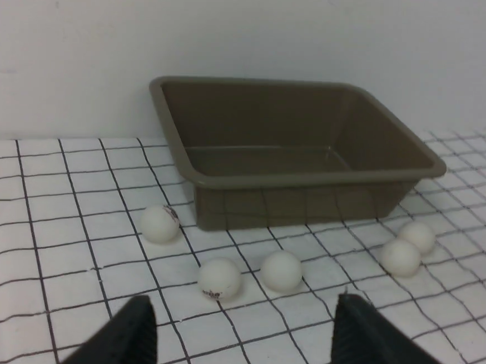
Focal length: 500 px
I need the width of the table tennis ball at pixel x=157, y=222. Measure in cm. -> 4 centimeters.
